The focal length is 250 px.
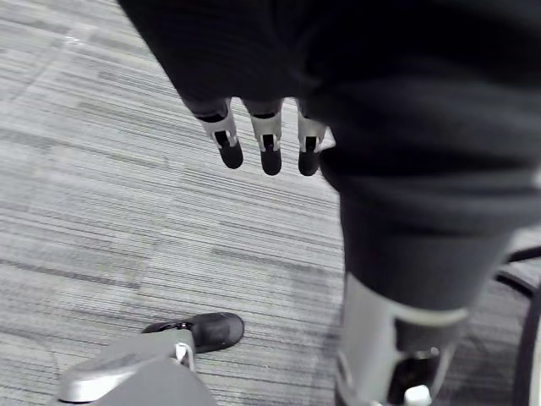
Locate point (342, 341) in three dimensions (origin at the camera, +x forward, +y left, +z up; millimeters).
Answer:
(91, -23, -46)

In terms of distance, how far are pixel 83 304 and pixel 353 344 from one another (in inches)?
22.41

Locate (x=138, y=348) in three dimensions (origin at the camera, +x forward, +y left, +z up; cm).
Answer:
(23.7, 12.9, -12.6)

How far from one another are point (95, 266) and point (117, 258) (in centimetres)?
4.0

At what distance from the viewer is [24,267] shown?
1.597 feet

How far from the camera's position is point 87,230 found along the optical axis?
0.52m

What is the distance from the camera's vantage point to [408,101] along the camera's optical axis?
0.05m

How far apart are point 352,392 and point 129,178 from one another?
0.61 m

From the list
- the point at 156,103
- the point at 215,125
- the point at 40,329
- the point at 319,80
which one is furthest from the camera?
the point at 156,103

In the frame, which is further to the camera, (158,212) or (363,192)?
(158,212)

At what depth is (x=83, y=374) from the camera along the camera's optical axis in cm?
17.2

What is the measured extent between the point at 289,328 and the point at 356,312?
1.585ft

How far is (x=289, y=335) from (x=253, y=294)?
10.8 cm

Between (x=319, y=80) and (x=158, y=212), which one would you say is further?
(x=158, y=212)

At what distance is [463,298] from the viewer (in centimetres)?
6.6

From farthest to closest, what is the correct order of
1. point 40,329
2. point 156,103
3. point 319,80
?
point 156,103 → point 40,329 → point 319,80

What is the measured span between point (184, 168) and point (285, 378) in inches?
19.09

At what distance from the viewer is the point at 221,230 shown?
0.56 meters

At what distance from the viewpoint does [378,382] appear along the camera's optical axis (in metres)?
0.08

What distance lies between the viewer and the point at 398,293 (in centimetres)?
7.0

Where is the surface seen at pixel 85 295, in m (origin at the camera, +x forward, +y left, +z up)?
(0.484, 0.362, -0.160)

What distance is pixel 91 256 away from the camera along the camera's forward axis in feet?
1.67
